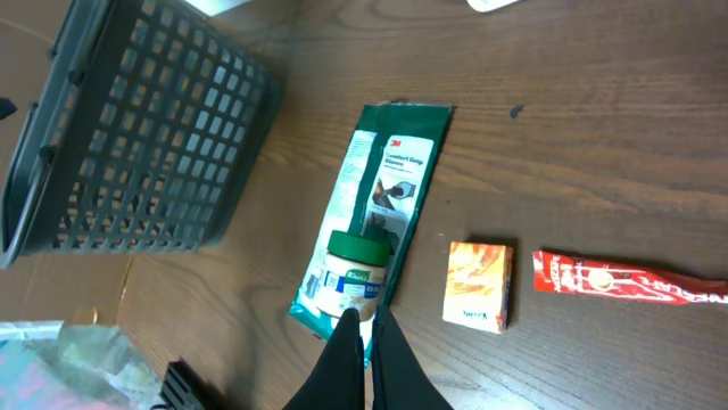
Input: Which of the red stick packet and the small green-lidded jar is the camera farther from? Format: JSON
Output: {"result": "small green-lidded jar"}
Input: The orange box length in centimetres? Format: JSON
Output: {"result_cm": 7.6}
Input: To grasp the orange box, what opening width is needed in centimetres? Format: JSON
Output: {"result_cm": 5.4}
